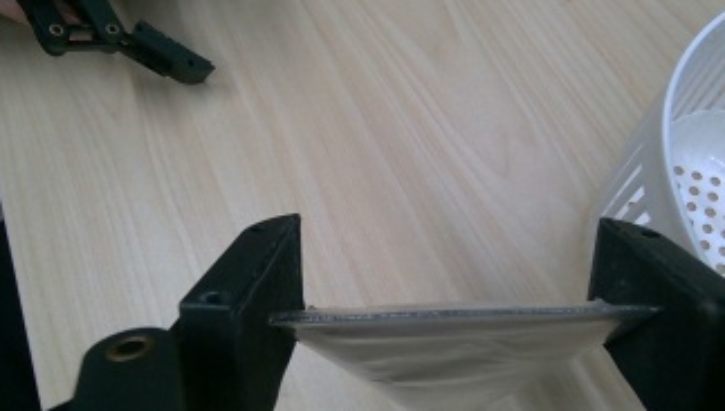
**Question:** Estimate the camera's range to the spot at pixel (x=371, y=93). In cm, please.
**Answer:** 26.5 centimetres

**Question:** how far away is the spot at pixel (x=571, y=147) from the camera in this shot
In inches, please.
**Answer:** 9.4 inches

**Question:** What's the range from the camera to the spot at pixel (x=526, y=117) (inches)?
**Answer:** 9.8 inches

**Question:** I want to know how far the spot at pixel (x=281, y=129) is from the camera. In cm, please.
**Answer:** 26.4 centimetres

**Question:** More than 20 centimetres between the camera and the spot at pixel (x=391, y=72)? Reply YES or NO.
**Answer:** YES

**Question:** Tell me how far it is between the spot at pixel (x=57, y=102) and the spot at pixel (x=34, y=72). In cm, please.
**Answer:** 2.8 centimetres

